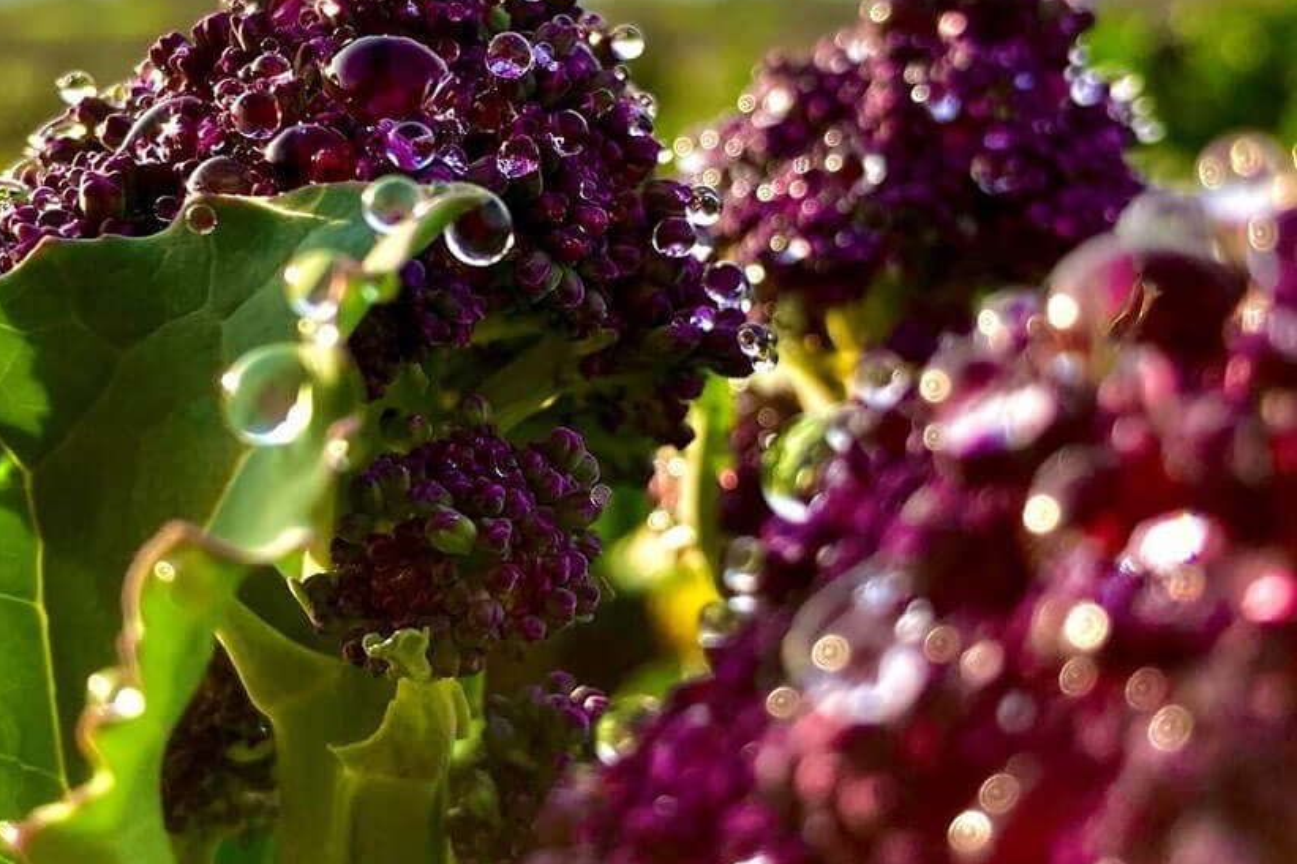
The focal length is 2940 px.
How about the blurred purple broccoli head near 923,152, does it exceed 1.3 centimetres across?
Yes
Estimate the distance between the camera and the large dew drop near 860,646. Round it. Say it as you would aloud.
Thirteen centimetres
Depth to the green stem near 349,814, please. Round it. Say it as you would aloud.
Eighteen centimetres
